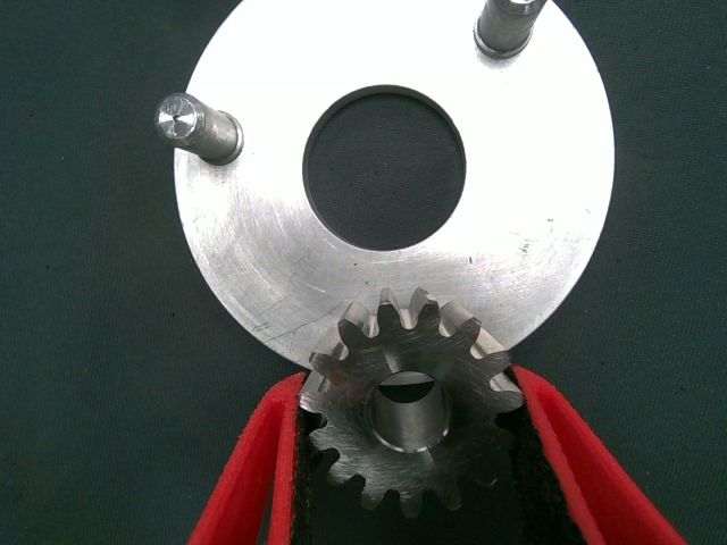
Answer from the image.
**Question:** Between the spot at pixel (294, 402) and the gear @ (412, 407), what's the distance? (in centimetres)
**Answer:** About 2.6 centimetres.

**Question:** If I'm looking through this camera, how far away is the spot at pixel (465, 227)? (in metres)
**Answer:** About 0.134 metres.

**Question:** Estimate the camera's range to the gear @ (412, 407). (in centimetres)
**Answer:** About 9.1 centimetres.

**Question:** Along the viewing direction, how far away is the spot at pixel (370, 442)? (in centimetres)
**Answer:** About 8.1 centimetres.

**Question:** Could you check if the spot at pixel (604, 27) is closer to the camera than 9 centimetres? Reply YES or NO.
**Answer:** NO.

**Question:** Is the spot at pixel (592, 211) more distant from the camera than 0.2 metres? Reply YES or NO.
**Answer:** NO.

